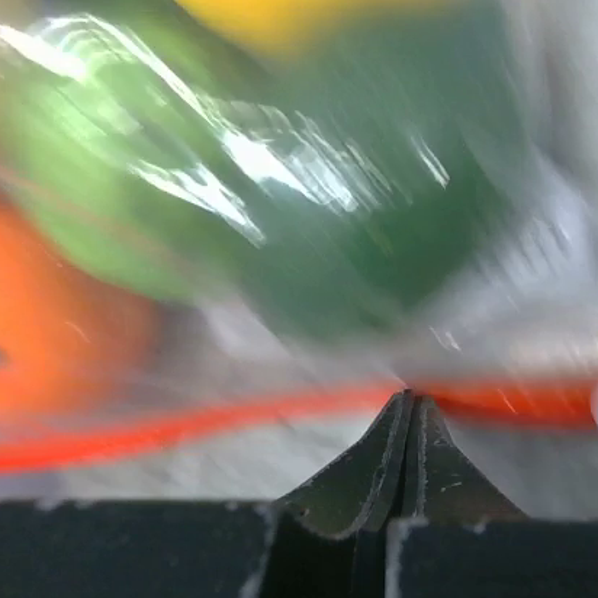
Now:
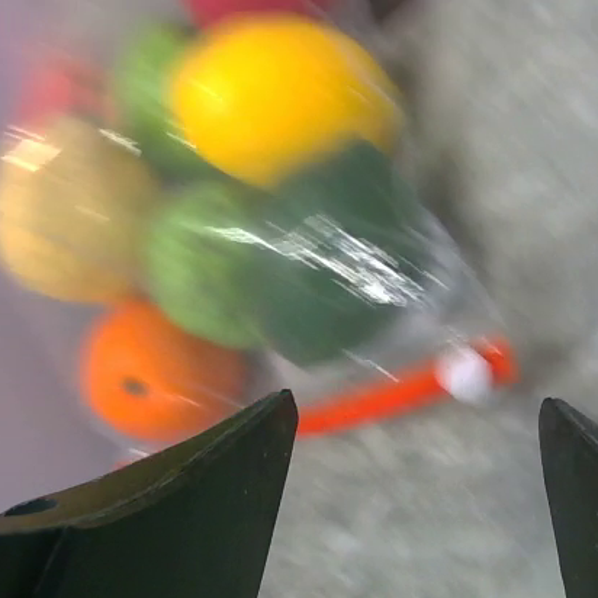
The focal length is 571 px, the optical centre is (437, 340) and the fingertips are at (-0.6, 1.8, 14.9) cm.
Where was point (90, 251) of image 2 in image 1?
out of view
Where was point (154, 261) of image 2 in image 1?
[34, 142]
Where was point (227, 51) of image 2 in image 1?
out of view
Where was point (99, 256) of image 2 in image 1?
out of view
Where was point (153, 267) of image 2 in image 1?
[30, 152]
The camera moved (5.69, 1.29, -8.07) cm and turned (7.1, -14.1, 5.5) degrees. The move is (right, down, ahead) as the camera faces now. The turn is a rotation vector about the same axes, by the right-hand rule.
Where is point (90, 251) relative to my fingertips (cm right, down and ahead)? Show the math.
Same point in image 1: out of view, so can't triangulate
Depth ≈ 24.1 cm
Right of the camera ≈ -14.9 cm
Down from the camera ≈ -3.8 cm
From the fingertips = (right, down, depth) - fingertips = (-14.9, -3.8, 24.1) - (-0.6, 1.8, 14.9) = (-14.3, -5.6, 9.2) cm
Would the fingertips close on that exact spot? no
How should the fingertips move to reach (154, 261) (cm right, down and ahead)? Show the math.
Same point in image 1: (34, 142)
Lens distortion: small
Without the rotation = (34, 142) rotated by (-7.1, 14.1, -5.5) degrees = (213, 265)
Shift in x = 213 - 154 = 59 px
Pixels from centre = 213 - 437 = -224 px
Depth = (focal length × move right - pixels from centre × move ahead) / shift = (571 × 5.69 - (-224) × (-8.07)) / 59 = (3248.99 - 1807.68) / 59 = 1441.31 / 59 = 24.4 cm
Right of the camera = (x - centre x) × depth / focal length = (154 - 437) × 24.4 / 571 = -12.1 cm
Down from the camera = (y - centre y) × depth / focal length = (261 - 340) × 24.4 / 571 = -3.4 cm
From the fingertips = (right, down, depth) - fingertips = (-12.1, -3.4, 24.4) - (-0.6, 1.8, 14.9) = (-11.5, -5.2, 9.5) cm
Would the fingertips close on that exact spot? no
